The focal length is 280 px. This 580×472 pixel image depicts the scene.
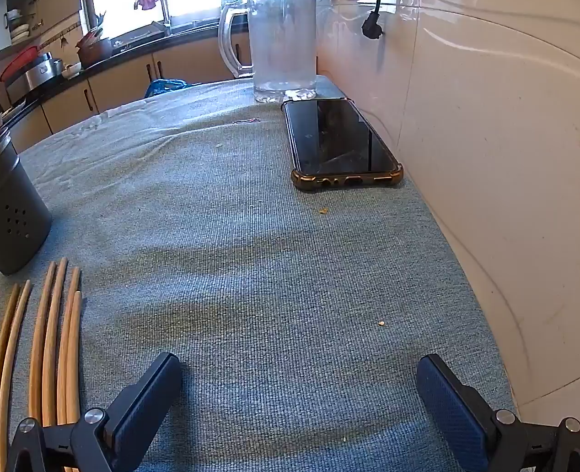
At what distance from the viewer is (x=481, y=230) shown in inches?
10.61

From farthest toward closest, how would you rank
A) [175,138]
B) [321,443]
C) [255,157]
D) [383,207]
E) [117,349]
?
1. [175,138]
2. [255,157]
3. [383,207]
4. [117,349]
5. [321,443]

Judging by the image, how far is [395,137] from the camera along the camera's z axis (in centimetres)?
46.2

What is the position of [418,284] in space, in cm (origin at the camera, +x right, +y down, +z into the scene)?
(6.6, 2.3, 13.2)

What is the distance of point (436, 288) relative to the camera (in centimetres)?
12.9

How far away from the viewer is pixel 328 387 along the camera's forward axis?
9.9 centimetres

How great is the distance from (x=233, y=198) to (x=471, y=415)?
173 mm

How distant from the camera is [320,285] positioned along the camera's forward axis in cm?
13.4

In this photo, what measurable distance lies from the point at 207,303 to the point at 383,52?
535 mm

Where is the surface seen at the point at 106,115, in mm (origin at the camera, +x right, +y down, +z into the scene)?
(-309, -216, 373)

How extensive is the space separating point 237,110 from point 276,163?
0.422 ft

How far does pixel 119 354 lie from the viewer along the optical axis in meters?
0.109

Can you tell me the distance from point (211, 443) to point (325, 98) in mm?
356

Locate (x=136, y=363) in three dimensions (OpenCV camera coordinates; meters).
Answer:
(-0.072, 0.056, 0.106)

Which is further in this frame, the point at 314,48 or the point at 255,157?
the point at 314,48

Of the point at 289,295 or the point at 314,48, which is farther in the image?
the point at 314,48

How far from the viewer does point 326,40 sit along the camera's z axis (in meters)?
0.771

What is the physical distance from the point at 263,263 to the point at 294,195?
5.8cm

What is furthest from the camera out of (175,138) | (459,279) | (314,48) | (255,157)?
(314,48)

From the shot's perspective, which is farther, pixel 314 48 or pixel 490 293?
pixel 314 48

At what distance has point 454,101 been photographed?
0.279 metres

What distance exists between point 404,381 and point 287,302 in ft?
0.209

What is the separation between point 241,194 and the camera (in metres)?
0.186
